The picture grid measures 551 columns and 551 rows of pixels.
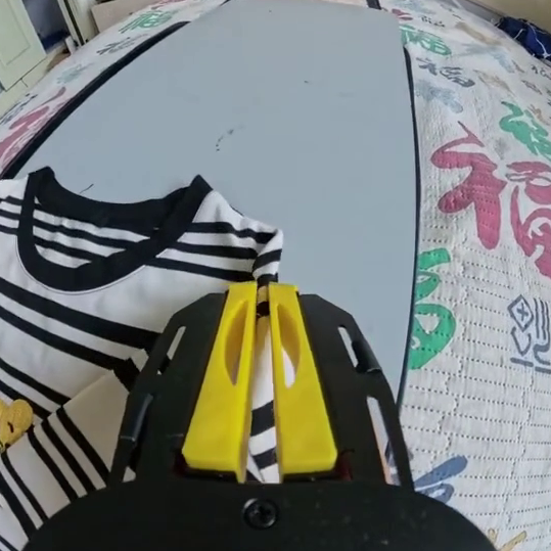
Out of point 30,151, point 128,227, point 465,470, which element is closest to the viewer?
point 465,470

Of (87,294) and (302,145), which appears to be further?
(302,145)

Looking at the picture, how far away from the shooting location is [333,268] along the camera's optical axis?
288 mm

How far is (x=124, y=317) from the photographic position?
0.250 metres

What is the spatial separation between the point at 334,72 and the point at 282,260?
0.447 m

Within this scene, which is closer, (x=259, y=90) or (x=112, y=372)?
(x=112, y=372)

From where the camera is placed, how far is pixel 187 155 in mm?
362

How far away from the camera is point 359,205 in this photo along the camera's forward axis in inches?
12.85

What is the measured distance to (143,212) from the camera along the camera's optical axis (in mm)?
312

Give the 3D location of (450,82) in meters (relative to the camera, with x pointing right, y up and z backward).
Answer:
(0.426, 0.470, -0.540)

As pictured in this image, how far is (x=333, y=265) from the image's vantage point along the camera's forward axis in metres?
0.290

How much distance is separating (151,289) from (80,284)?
0.090m

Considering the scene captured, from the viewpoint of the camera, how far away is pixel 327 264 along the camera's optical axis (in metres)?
0.290

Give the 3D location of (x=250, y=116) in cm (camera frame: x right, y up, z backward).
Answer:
(-3.5, 24.5, -40.6)

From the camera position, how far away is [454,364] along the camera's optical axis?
253 millimetres

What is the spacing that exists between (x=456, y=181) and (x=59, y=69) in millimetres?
1179

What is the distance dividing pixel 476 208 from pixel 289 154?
264mm

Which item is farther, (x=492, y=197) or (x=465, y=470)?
(x=492, y=197)

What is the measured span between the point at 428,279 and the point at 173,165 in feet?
1.129

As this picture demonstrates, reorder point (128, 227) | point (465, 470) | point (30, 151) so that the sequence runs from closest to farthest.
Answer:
point (465, 470), point (128, 227), point (30, 151)

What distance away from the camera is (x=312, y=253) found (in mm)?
296

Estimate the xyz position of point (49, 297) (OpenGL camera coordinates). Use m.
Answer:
(-0.250, -0.022, -0.259)

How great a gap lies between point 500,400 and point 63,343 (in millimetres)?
458
